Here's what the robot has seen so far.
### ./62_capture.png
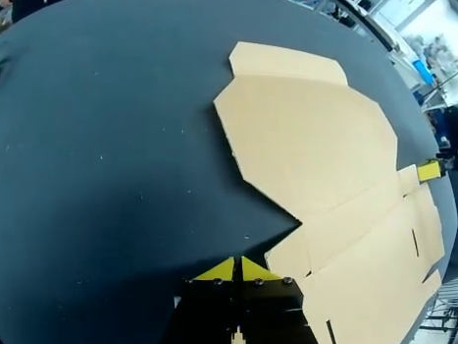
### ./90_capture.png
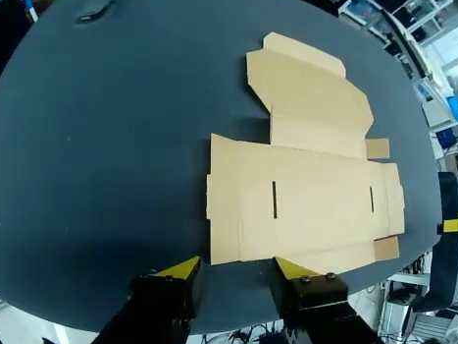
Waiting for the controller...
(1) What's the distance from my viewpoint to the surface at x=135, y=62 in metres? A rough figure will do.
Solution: about 0.24 m
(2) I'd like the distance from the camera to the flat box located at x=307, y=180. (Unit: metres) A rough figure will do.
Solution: about 0.26 m
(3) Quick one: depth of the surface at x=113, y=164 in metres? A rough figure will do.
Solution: about 0.20 m
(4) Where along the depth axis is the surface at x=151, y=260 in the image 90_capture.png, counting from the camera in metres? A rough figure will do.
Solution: about 0.19 m
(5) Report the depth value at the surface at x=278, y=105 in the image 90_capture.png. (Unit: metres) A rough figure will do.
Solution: about 0.27 m
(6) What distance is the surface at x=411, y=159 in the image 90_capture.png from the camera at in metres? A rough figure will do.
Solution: about 0.37 m
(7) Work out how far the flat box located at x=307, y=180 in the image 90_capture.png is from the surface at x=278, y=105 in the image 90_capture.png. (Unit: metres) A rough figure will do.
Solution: about 0.11 m
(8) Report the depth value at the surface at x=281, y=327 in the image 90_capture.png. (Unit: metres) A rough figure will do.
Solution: about 0.80 m
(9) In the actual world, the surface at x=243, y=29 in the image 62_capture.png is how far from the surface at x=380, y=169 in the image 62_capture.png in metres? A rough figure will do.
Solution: about 0.25 m
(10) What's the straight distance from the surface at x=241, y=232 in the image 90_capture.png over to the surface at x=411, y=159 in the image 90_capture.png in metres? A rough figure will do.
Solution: about 0.48 m
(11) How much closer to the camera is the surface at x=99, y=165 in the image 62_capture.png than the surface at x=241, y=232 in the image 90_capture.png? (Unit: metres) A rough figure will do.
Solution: 0.10 m
